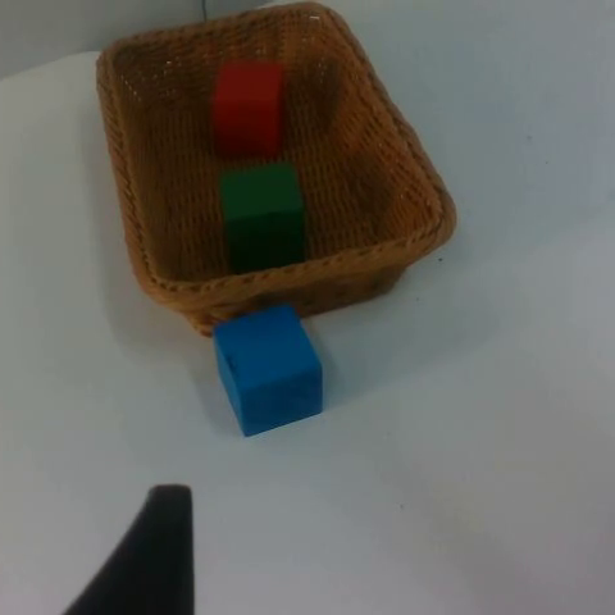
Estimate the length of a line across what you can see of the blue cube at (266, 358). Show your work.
True size ≈ 6.6 cm
Edge pixels: (252, 314), (287, 422)
Apparent size = √((287 − 252)² + (422 − 314)²) = 114 px
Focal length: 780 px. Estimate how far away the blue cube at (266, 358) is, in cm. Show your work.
Distance = focal length × true size / apparent size = 780 × 6.6 / 114 = 45.2 cm
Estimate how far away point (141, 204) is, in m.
0.503
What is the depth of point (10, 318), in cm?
53.6
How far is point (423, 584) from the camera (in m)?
0.394
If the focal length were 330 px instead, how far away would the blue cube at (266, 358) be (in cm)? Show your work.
Distance = focal length × true size / apparent size = 330 × 6.6 / 114 = 19.1 cm
